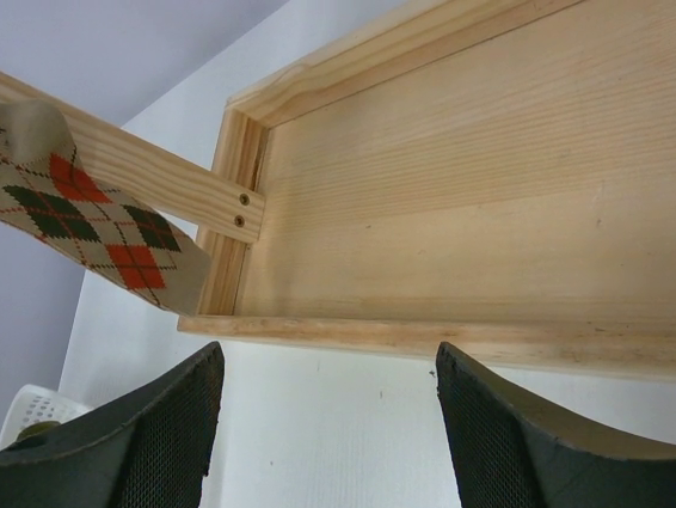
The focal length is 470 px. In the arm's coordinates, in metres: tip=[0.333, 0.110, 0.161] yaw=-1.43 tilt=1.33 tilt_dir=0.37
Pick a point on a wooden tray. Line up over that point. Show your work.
Wooden tray: pixel (486, 173)
Where the gripper would land: (516, 400)
Error right in the image ≈ 0.004 m
Error up in the image ≈ 0.141 m
Image right, in the arm's axes = (cos(yaw), sin(yaw)) = (cos(-1.43), sin(-1.43)) = (0.140, -0.990)
Image up, in the arm's axes = (-sin(yaw), cos(yaw)) = (0.990, 0.140)
Move = error right × image right + error up × image up = 0.004 × (0.140, -0.990) + 0.141 × (0.990, 0.140) = (0.140, 0.016) m
Goal = tip + move = (0.333, 0.110) + (0.140, 0.016) = (0.473, 0.126) m
Length of the move = √(0.140² + 0.016²) = 0.141 m
Lined up before moving (within 0.02 m)? 0.141 ≥ 0.02, so no
